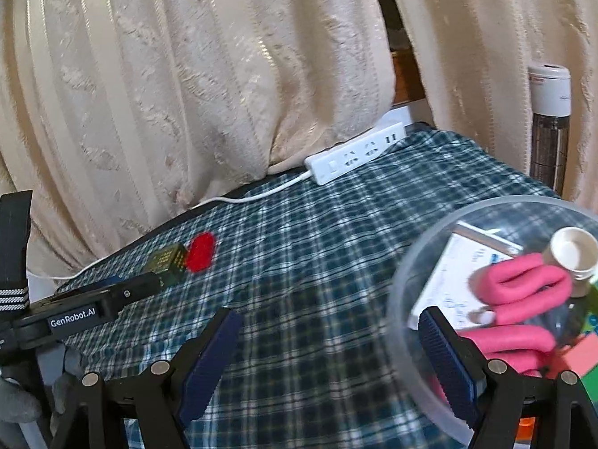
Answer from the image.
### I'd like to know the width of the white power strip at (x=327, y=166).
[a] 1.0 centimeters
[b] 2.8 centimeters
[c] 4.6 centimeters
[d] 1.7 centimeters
[c] 4.6 centimeters

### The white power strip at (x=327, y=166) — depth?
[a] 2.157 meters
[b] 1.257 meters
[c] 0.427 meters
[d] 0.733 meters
[c] 0.427 meters

